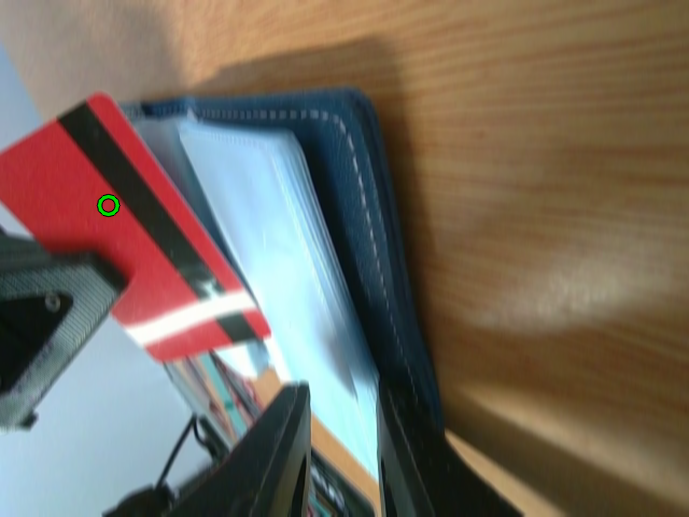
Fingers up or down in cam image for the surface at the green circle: Up
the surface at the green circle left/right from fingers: Left 2.7 inches
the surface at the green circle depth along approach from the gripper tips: 1.7 inches
